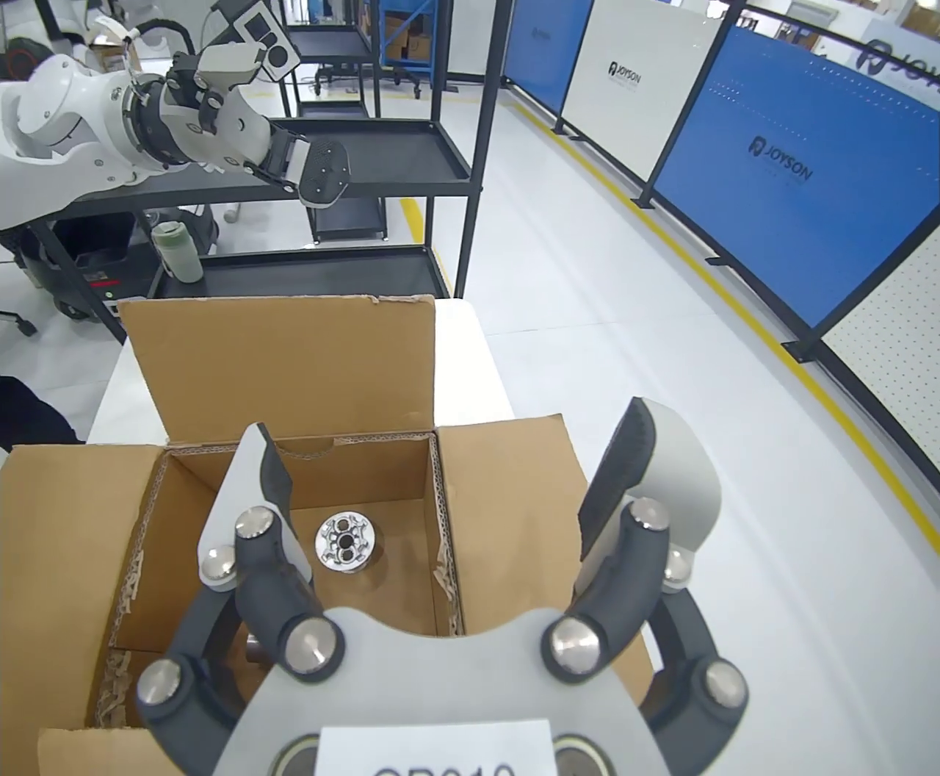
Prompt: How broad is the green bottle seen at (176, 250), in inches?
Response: 3.5 inches.

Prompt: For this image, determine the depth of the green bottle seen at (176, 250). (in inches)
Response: 33.9 inches.

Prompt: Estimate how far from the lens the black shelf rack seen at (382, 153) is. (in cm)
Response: 73.9 centimeters.

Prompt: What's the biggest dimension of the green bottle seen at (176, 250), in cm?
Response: 16.4 centimeters.

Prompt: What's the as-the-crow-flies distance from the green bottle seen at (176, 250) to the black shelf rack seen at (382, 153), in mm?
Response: 581 millimeters.

